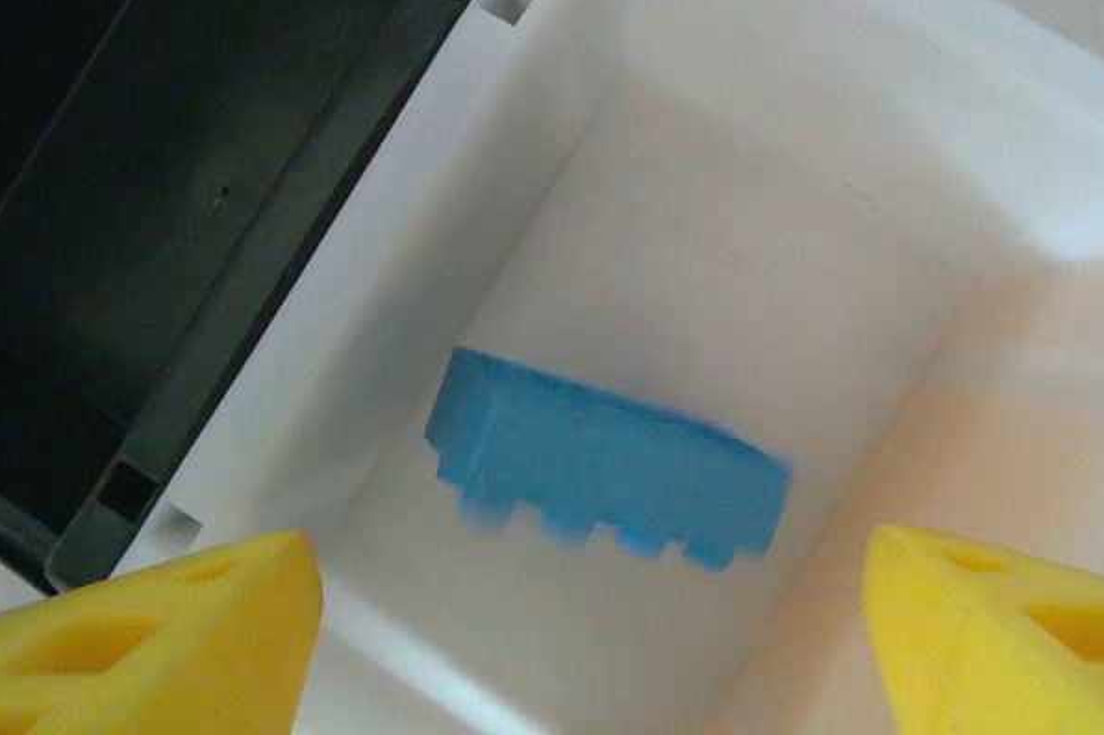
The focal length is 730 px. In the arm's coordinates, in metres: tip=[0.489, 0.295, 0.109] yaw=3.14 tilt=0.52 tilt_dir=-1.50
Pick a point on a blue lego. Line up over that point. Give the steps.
Blue lego: pixel (517, 434)
Spot straight below the gripper: (597, 494)
Error right in the image ≈ -0.014 m
Error up in the image ≈ 0.012 m
Image right, in the arm's axes = (cos(yaw), sin(yaw)) = (cos(3.14), sin(3.14)) = (-1.000, 0.002)
Image up, in the arm's axes = (-sin(yaw), cos(yaw)) = (-0.002, -1.000)
Move = error right × image right + error up × image up = -0.014 × (-1.000, 0.002) + 0.012 × (-0.002, -1.000) = (0.014, -0.012) m
New position = tip + move = (0.489, 0.295) + (0.014, -0.012) = (0.503, 0.283) m
Length of the move = √(0.014² + (-0.012)²) = 0.018 m
Lined up before the move (within 0.02 m)? 0.018 < 0.02, so yes
